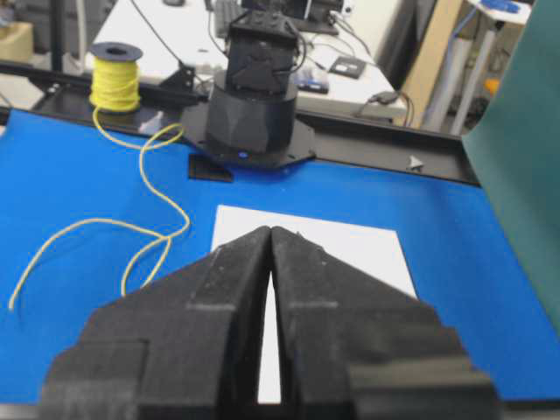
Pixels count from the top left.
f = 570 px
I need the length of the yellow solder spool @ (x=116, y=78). 10.2 cm
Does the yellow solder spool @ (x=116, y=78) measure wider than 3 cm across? yes
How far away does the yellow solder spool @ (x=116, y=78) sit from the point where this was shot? 78.8 cm
